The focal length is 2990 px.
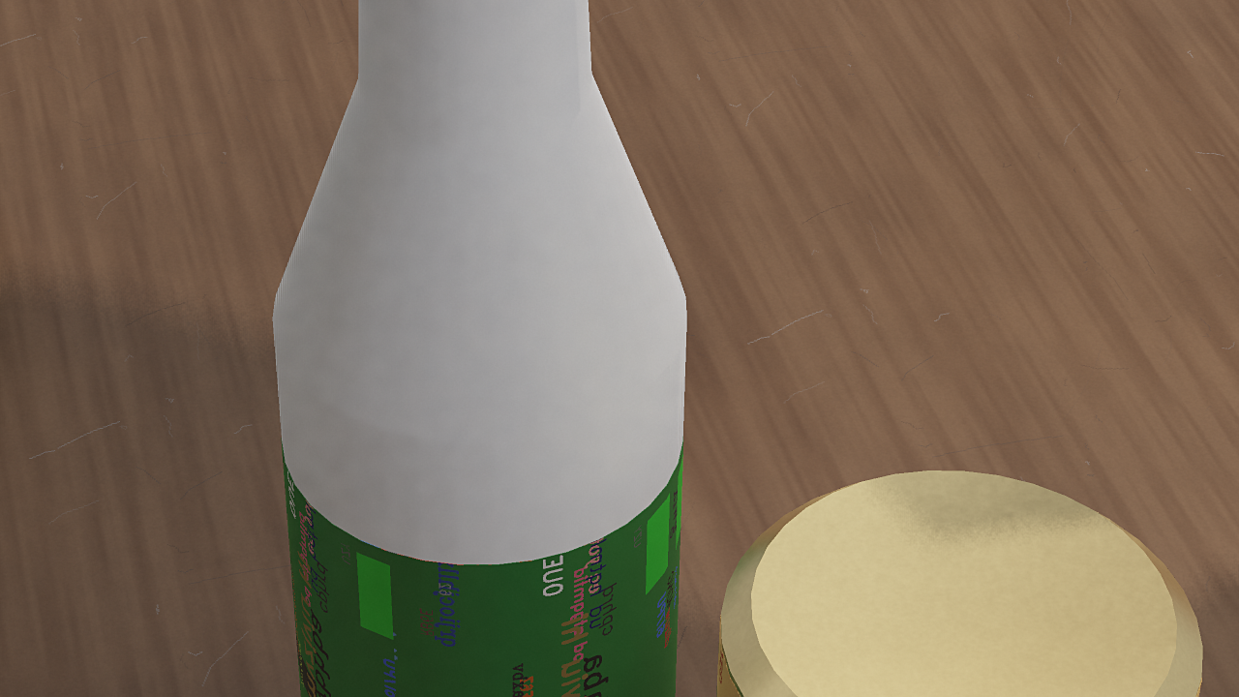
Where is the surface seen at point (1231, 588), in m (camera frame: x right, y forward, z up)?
(0.121, 0.592, -0.047)

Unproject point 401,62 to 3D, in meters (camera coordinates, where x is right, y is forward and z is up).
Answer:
(-0.029, 0.393, 0.038)

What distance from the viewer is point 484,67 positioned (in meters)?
0.390

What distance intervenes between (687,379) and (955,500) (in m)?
0.217

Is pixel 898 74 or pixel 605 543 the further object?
pixel 898 74

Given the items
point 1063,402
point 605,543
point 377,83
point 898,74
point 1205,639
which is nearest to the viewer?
point 377,83

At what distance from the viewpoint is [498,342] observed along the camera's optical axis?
1.333 feet

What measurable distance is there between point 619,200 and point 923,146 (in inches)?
12.09

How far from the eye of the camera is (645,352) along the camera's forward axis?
1.376 ft

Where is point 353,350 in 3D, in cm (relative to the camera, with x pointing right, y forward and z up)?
(-3.7, 41.2, 0.0)

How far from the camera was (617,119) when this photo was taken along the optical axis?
0.718 m

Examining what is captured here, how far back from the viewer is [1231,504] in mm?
611

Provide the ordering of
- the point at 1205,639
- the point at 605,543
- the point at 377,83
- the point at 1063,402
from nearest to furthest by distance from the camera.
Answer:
the point at 377,83 < the point at 605,543 < the point at 1205,639 < the point at 1063,402

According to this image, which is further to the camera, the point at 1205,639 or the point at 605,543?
the point at 1205,639

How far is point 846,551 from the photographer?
418 millimetres

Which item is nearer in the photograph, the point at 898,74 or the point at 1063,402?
the point at 1063,402

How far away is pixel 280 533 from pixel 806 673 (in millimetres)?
223

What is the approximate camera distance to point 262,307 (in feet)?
2.162

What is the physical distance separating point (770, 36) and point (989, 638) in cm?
36.3

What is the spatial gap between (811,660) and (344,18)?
385 millimetres

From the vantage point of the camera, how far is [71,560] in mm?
594

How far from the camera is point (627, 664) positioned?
17.74 inches
